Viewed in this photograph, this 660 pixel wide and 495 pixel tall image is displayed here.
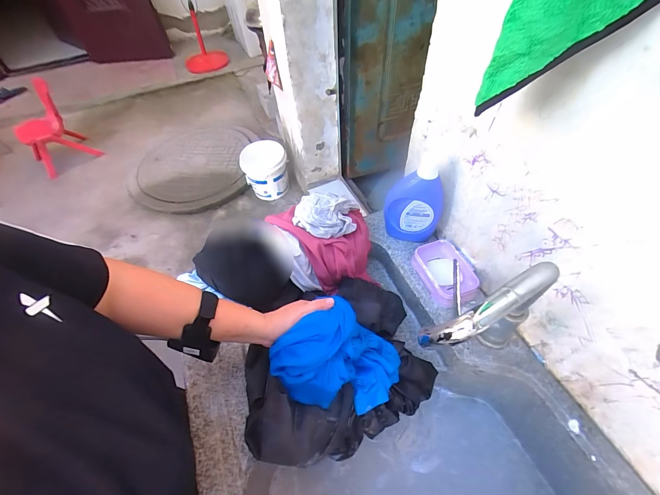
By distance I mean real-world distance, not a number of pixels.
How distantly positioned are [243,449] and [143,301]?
265 millimetres

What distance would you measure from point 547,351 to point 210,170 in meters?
2.330

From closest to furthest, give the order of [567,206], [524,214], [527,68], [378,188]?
[527,68] < [567,206] < [524,214] < [378,188]

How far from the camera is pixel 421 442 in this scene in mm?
582

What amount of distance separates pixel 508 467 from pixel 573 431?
17.9 centimetres

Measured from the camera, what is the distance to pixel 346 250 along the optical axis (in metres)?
0.596

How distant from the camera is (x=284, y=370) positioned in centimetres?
41.8

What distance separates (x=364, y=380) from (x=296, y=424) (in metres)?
0.112

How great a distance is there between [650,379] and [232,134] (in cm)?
276.0

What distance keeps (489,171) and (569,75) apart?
0.162m

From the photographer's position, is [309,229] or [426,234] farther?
[426,234]

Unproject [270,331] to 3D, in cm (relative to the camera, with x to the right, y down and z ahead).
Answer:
(-8.7, 12.4, 44.6)

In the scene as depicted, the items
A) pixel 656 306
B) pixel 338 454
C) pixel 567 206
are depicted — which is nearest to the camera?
pixel 656 306

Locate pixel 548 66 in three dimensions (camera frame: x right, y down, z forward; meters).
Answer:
(0.203, -0.168, 0.281)

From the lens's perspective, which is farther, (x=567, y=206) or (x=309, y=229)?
(x=309, y=229)

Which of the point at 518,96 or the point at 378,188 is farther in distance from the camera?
the point at 378,188

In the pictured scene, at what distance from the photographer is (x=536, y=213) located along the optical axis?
41.2cm

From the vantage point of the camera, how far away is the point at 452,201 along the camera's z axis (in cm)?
57.4

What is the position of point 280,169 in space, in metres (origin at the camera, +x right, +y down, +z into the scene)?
(-0.306, -0.482, 1.872)

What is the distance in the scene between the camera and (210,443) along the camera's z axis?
451mm

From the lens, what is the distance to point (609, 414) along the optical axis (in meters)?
0.415

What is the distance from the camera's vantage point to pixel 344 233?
600mm

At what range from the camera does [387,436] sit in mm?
594
